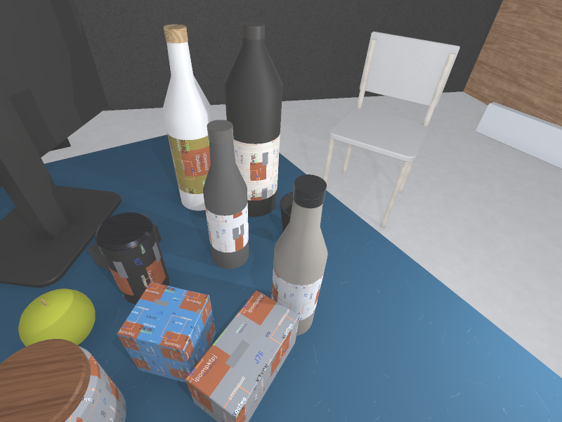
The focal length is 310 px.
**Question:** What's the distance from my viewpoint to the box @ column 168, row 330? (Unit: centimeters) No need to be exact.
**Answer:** 32 centimeters

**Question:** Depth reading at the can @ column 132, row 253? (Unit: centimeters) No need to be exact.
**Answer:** 37 centimeters

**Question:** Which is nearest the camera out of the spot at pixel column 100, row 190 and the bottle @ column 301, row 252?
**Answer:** the bottle @ column 301, row 252

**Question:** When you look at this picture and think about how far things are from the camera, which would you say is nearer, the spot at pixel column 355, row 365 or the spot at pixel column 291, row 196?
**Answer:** the spot at pixel column 355, row 365

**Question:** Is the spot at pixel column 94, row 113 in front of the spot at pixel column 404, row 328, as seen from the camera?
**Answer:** nope

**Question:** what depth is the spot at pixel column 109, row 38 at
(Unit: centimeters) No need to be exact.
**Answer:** 232 centimeters

